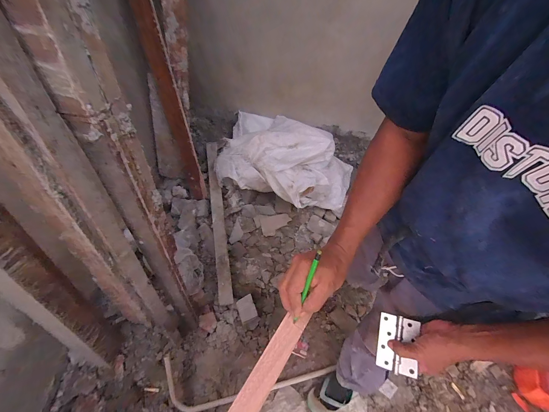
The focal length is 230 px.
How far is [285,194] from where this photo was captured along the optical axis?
1.197m

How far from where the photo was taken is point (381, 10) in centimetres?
103.0

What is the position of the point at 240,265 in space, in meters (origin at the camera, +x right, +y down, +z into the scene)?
(-0.177, 0.306, 1.198)

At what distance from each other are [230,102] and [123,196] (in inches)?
38.86

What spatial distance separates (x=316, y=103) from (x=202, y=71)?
2.029 feet

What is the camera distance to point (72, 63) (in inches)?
12.60

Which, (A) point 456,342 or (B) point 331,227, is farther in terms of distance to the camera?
(B) point 331,227

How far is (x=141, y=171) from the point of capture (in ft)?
1.633

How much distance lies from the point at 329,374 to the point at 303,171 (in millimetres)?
952

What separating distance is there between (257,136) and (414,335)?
103.6 centimetres

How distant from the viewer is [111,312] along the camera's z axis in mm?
983

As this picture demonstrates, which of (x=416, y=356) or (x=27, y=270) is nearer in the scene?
(x=416, y=356)

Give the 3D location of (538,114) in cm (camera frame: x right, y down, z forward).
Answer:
(20.0, -6.9, 17.6)

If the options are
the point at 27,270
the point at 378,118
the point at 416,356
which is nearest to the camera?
the point at 416,356

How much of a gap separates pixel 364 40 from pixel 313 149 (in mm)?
560

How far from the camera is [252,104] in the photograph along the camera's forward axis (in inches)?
51.06

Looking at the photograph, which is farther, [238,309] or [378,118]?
[378,118]

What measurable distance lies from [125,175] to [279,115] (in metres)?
1.065

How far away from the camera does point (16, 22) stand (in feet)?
0.939

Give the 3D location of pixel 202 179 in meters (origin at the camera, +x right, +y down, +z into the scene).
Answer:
(-0.407, -0.151, 1.326)

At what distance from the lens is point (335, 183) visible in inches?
52.55

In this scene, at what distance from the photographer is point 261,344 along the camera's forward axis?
3.386ft

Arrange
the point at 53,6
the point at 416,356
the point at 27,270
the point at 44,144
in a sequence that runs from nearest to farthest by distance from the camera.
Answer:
the point at 53,6
the point at 44,144
the point at 416,356
the point at 27,270
